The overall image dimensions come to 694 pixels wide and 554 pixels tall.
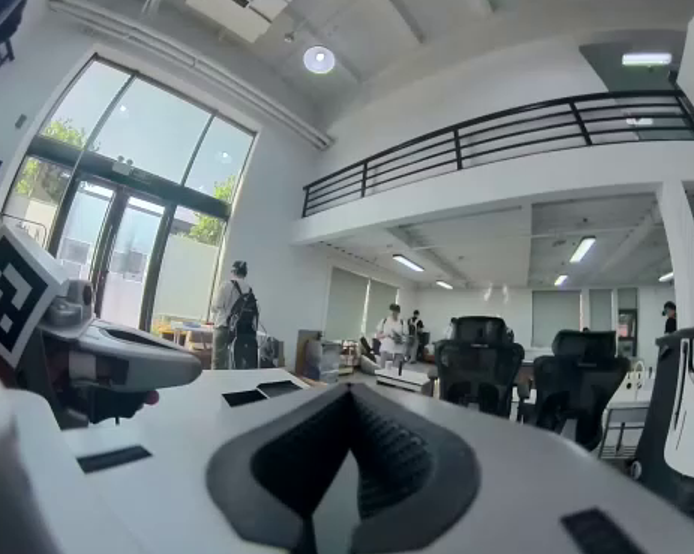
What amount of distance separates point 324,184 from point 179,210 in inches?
105.04

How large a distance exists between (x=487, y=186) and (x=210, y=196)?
161.02 inches

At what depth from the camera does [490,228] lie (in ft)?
9.758

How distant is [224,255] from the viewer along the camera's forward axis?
3477 millimetres

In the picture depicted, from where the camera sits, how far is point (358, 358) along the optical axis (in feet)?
18.844

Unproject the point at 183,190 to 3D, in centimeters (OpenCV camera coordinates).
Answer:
(-266.2, -138.6, 311.5)

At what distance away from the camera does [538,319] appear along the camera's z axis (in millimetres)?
4750

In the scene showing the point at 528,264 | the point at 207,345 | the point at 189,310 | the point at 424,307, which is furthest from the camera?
the point at 424,307

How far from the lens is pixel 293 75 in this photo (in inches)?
151.35

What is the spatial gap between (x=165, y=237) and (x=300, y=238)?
228.2 cm

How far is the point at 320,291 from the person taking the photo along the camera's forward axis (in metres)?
4.965

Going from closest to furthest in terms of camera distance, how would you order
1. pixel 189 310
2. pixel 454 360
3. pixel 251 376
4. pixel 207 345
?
pixel 251 376, pixel 454 360, pixel 207 345, pixel 189 310

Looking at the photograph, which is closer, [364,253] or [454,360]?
[454,360]

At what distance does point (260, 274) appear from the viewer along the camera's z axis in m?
3.943

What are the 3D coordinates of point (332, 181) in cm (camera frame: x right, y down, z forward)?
(-29.7, -183.7, 417.0)

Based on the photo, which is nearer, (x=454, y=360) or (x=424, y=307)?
(x=454, y=360)

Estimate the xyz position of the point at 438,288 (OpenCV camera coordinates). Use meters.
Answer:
(2.698, 0.338, 6.383)

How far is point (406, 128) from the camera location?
311.8cm

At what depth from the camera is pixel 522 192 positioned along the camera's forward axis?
1.806m

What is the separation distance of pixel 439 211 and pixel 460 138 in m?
1.116

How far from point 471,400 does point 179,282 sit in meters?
4.018

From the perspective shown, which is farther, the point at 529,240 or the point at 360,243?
the point at 360,243

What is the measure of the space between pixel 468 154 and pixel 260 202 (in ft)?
11.394
